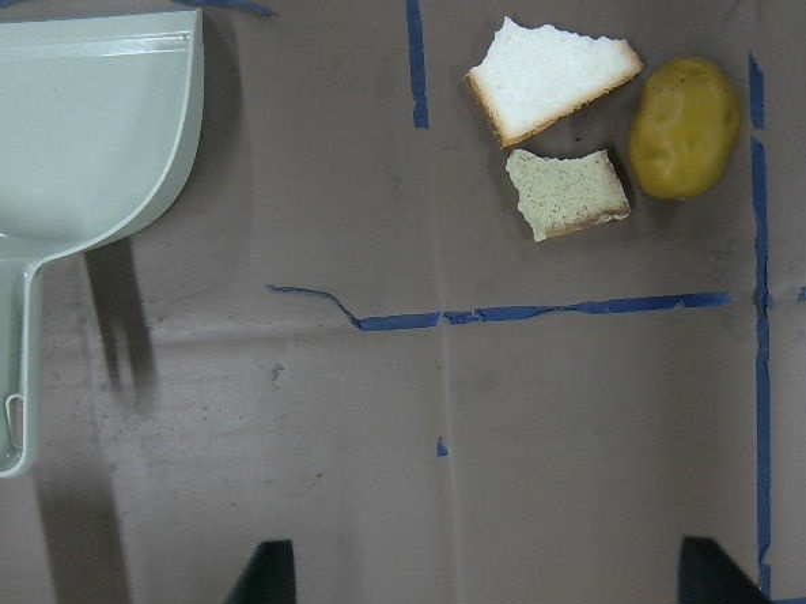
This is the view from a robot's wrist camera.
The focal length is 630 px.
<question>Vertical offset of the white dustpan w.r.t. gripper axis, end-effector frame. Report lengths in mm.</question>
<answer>Looks like 186 millimeters up.</answer>
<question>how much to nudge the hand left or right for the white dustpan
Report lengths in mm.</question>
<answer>Close to 246 millimeters left.</answer>
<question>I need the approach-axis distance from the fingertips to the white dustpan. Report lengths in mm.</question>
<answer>297 millimeters more.</answer>
